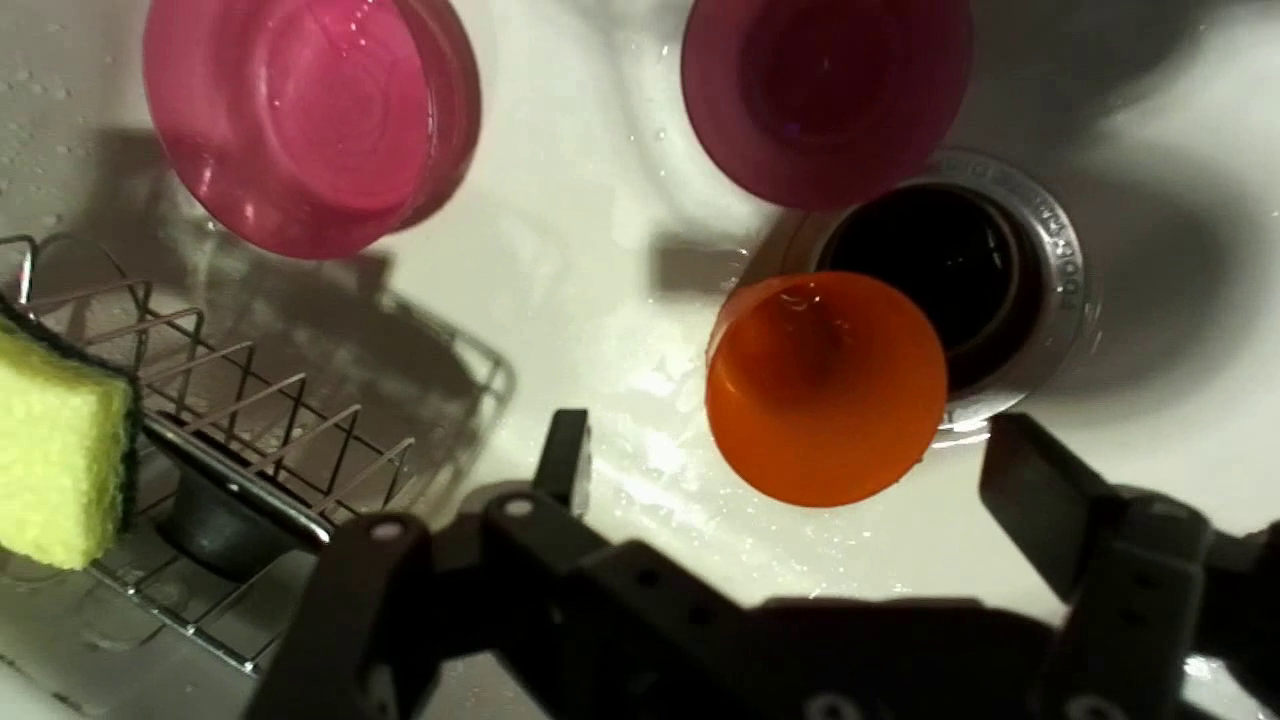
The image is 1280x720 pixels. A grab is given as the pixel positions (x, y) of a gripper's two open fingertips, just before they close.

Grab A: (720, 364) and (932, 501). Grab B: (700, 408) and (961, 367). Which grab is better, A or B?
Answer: B

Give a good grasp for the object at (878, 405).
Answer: [[697, 342], [949, 384]]

